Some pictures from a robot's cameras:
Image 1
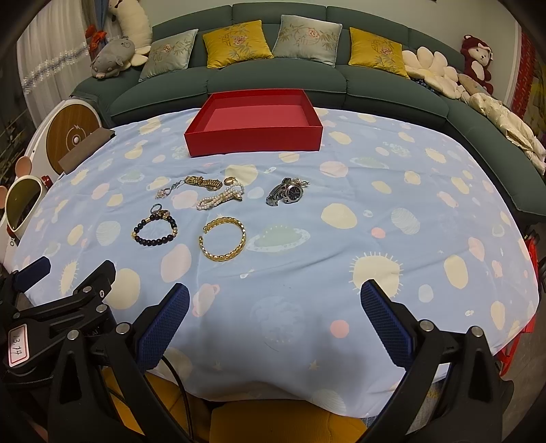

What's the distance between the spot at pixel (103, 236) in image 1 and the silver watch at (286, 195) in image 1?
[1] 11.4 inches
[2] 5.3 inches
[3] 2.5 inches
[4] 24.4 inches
1
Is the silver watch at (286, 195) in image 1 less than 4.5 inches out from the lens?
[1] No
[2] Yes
1
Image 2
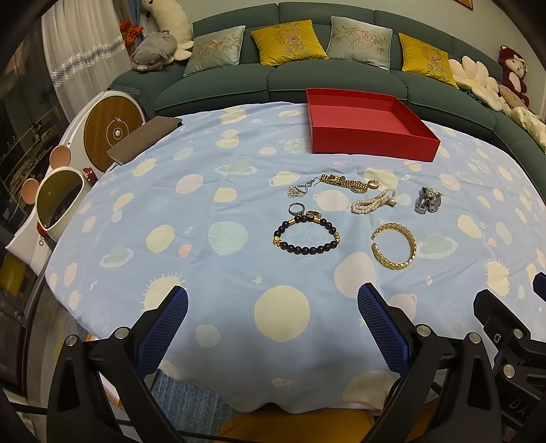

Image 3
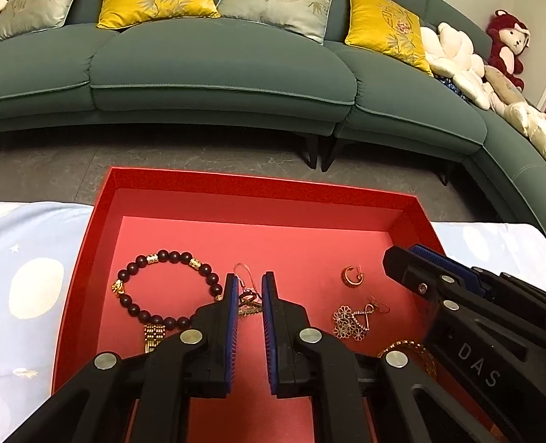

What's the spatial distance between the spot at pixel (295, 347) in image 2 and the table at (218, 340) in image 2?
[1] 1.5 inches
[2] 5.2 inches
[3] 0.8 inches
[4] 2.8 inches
4
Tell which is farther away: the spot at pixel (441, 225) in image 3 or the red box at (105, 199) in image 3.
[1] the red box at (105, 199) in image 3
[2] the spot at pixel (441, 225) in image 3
2
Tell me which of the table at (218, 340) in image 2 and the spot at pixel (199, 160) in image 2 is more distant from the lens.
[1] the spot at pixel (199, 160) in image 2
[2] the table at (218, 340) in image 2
1
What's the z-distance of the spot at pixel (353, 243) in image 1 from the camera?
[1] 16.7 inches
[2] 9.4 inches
2
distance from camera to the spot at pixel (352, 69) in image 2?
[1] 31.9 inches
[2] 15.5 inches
1
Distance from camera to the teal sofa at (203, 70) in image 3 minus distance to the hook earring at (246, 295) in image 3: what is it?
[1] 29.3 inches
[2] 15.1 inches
2
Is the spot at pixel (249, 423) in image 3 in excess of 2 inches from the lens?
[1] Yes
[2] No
1
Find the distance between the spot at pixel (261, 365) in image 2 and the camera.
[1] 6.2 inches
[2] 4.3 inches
1
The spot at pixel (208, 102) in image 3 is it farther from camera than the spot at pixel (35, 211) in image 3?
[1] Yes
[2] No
1
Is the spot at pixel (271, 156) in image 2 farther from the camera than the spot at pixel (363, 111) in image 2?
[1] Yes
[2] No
2
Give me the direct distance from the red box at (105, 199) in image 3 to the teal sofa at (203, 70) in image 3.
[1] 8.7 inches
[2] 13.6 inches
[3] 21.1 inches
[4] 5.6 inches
3
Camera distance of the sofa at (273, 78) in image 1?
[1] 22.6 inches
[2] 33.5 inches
2
